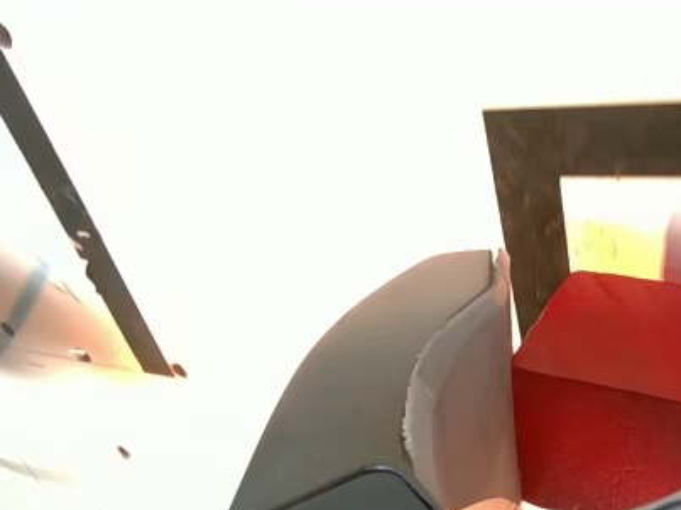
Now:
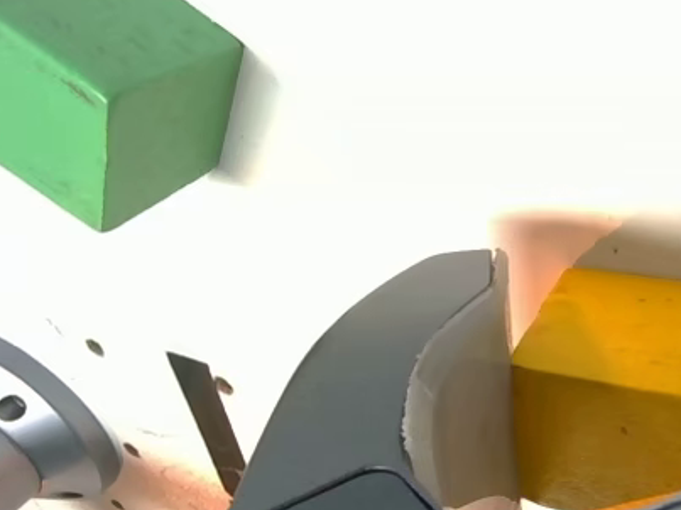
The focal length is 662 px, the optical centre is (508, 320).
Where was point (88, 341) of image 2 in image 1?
out of view
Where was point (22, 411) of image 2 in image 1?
out of view
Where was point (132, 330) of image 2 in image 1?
out of view
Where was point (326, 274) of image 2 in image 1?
out of view
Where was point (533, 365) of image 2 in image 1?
moved
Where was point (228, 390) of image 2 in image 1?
[5, 35]
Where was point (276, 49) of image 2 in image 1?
out of view
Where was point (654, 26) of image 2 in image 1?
out of view
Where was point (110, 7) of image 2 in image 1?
out of view
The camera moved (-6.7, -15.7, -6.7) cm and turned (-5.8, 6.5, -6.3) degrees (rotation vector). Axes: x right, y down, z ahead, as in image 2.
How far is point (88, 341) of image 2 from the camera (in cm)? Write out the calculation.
In image 1: out of view, so can't triangulate
Estimated depth ≈ 26.5 cm
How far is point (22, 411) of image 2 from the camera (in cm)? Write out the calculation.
In image 1: out of view, so can't triangulate
Estimated depth ≈ 29.2 cm
